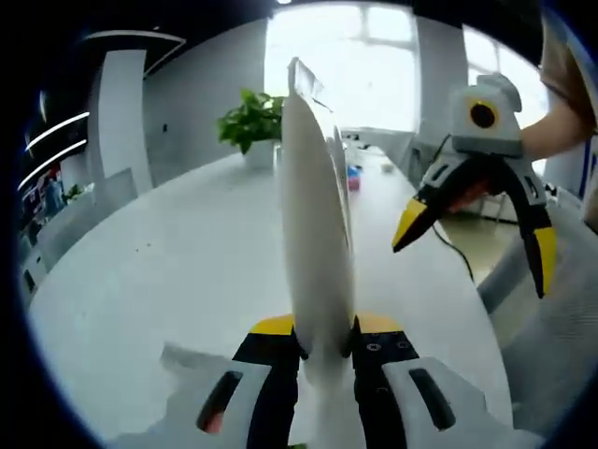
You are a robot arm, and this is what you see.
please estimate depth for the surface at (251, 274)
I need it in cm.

25.2 centimetres

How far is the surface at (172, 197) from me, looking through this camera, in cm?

55.6 centimetres

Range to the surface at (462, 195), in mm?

160 millimetres

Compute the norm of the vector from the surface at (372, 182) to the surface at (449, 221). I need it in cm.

191.0 centimetres

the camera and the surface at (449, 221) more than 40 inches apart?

yes

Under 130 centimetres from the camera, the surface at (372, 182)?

yes

